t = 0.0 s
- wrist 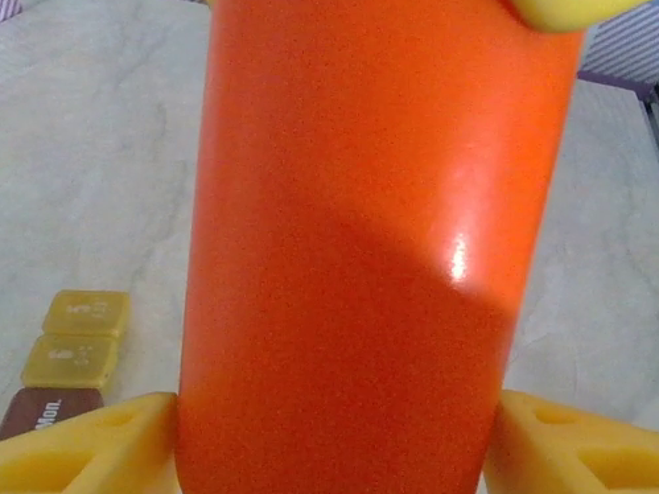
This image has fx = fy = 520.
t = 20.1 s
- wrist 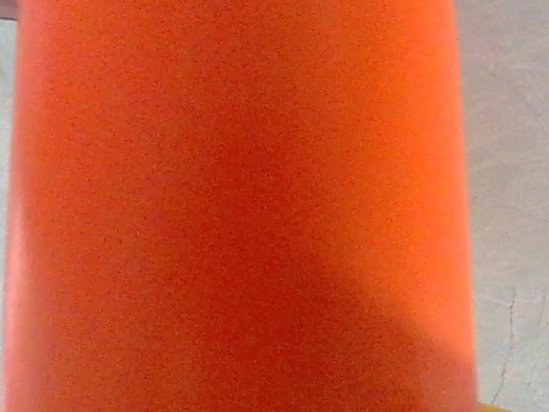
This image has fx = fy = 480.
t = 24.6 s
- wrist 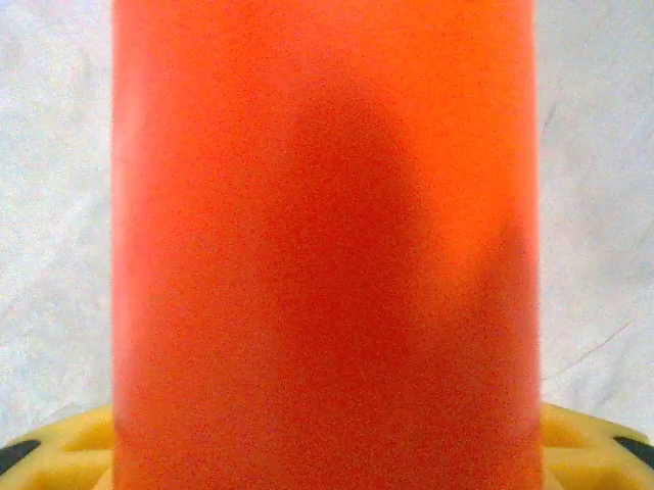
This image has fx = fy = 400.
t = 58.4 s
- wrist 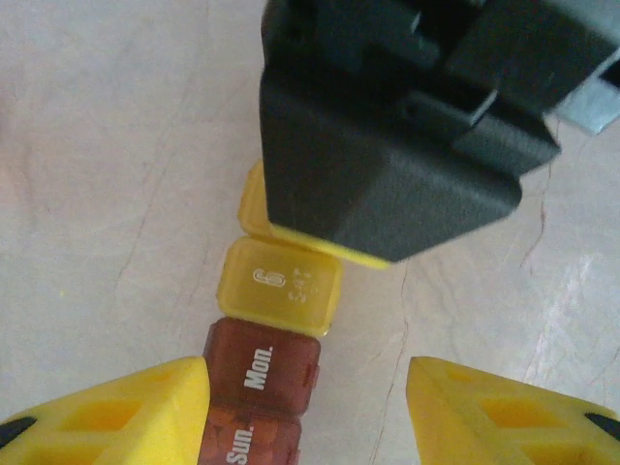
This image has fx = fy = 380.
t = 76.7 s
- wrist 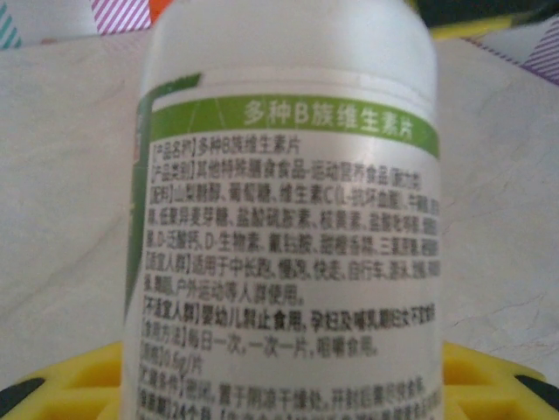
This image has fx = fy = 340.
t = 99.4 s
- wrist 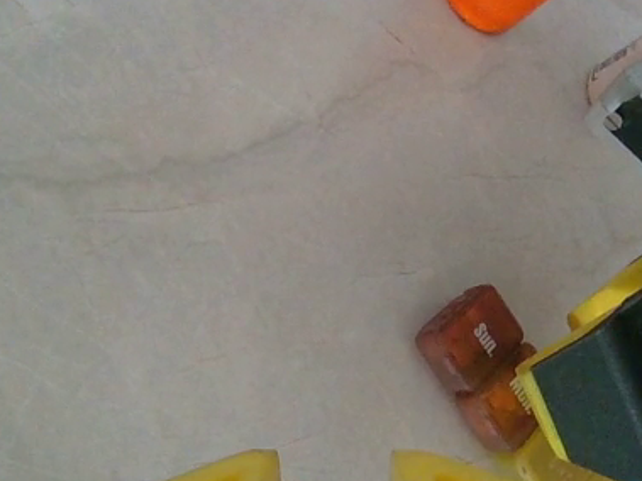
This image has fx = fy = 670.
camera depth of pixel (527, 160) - 33.1 cm
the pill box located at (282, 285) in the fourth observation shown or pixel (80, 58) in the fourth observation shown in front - the pill box located at (282, 285) in the fourth observation shown
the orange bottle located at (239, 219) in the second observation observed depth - 4.7 cm
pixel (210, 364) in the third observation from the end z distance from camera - 13.0 cm
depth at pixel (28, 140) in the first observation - 41.9 cm
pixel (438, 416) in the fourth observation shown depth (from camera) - 7.4 cm
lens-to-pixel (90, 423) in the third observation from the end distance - 6.9 cm
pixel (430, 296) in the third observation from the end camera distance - 15.6 cm
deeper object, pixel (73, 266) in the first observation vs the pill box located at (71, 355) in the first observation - pixel (73, 266) in the first observation
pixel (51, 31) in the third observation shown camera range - 31.1 cm
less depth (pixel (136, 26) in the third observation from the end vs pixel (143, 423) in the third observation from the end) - pixel (143, 423) in the third observation from the end
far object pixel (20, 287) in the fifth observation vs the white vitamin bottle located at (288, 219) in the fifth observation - pixel (20, 287) in the fifth observation
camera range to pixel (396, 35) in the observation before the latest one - 5.2 cm
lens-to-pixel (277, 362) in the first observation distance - 7.0 cm
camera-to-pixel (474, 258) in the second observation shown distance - 12.2 cm
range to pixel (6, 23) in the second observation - 12.5 cm
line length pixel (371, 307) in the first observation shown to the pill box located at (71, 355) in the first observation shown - 23.7 cm
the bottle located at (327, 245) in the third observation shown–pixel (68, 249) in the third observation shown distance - 26.2 cm
